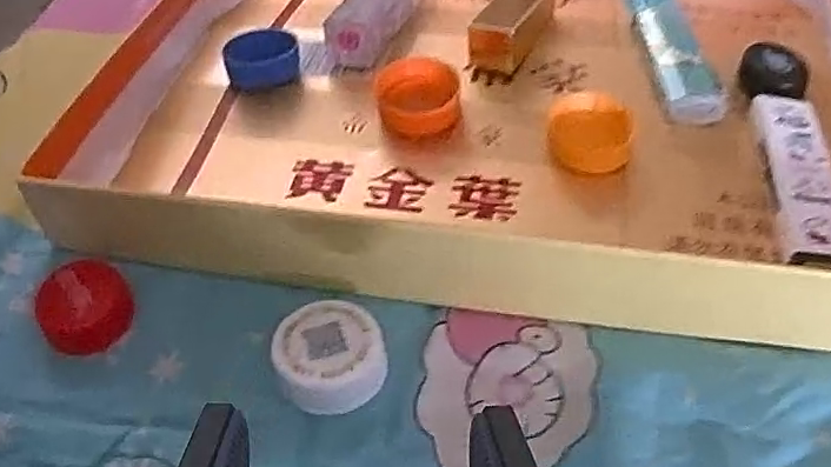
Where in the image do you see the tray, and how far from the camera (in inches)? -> (496, 295), 7.6 inches
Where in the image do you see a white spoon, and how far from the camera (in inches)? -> I can't spot any white spoon.
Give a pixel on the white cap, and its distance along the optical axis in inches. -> (330, 355), 7.2 inches
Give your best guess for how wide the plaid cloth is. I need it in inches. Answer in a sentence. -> I don't see the plaid cloth anywhere in the frame.
